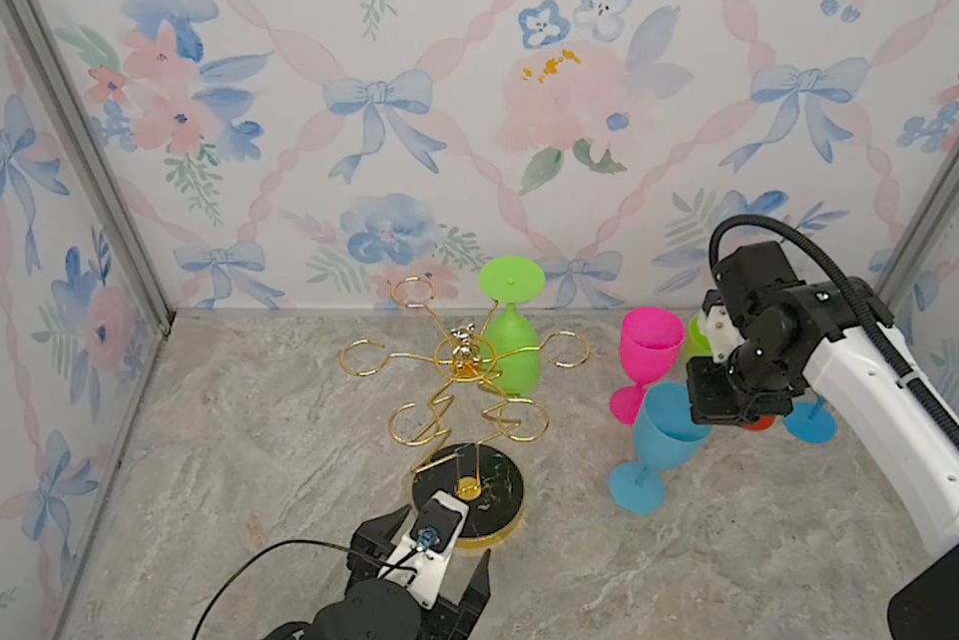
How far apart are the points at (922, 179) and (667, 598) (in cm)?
70.7
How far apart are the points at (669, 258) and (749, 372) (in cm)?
52.4
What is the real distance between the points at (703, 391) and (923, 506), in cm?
26.9
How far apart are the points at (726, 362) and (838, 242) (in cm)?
55.8
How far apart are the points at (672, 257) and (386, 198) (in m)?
0.457
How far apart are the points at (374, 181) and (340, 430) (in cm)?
36.5
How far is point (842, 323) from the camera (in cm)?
58.0
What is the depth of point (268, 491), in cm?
102.7
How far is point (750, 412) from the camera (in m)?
0.760
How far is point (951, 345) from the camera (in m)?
1.083
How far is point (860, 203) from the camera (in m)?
1.111
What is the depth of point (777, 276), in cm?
67.4
